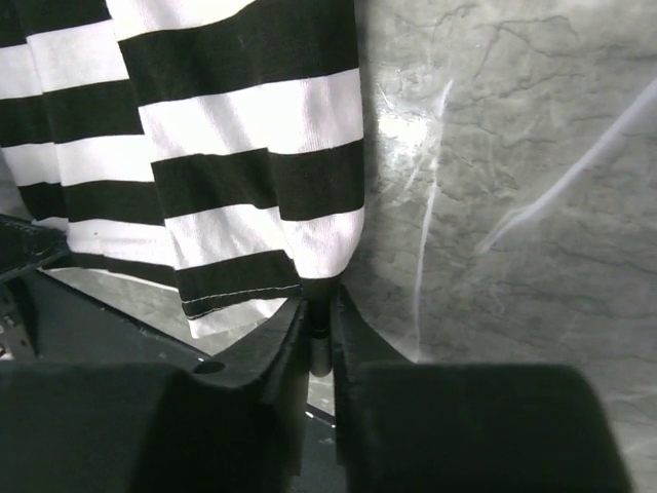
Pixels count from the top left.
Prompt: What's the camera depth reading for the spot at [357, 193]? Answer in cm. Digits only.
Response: 12.1

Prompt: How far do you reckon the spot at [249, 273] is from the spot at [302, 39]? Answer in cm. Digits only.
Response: 8.3

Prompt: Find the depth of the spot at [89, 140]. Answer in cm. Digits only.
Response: 16.3

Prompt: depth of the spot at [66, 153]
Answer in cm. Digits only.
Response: 17.0

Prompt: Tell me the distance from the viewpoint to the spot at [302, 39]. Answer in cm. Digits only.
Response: 10.3

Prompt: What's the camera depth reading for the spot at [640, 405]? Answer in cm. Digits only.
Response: 11.9

